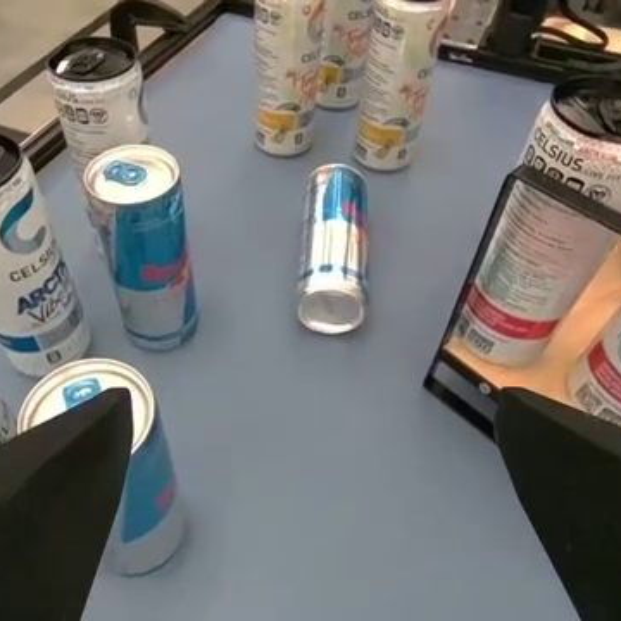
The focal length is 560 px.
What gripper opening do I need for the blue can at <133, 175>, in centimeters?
5 centimeters.

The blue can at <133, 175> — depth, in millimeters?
300 millimeters.

